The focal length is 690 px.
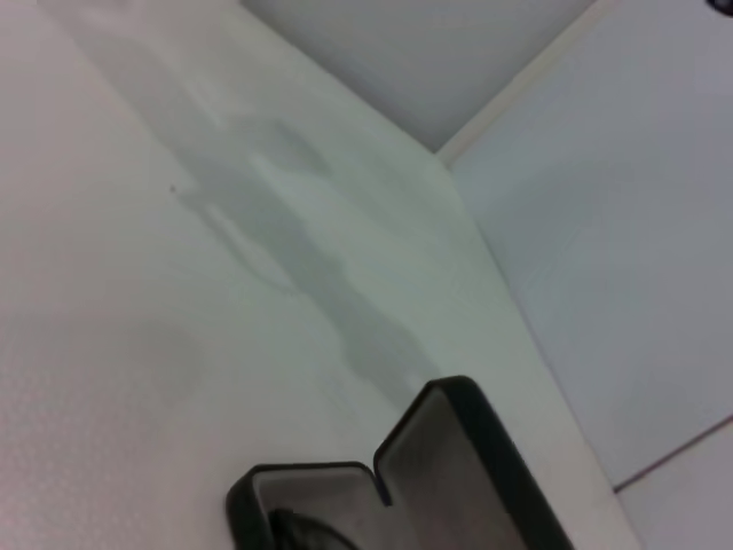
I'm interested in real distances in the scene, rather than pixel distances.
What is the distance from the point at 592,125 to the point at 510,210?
9.7 cm

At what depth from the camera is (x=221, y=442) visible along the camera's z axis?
0.775ft

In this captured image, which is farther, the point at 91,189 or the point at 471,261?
the point at 471,261

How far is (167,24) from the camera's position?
1.381 feet

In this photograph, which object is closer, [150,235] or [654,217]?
[150,235]

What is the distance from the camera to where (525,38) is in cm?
64.3

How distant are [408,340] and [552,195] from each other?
0.256 m

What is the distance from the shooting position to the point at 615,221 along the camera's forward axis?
53.1 cm

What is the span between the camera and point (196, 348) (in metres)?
0.257

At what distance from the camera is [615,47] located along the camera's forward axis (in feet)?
1.929

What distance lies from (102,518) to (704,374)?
0.382 metres

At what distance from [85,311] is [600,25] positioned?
52.9cm

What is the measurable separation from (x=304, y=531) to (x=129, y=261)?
0.117 metres

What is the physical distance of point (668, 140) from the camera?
0.522 m

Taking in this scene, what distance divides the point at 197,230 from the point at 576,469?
0.291 m

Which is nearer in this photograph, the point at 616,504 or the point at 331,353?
the point at 331,353

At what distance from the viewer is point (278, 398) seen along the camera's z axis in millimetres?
274

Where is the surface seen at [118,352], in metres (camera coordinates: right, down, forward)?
(-0.084, 0.025, 0.229)

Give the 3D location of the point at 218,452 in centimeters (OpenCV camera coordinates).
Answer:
(-5.2, 5.9, 23.3)

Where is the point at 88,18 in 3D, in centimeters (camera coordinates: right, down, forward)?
(-14.4, -13.0, 35.3)

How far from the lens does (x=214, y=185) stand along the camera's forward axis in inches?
13.44
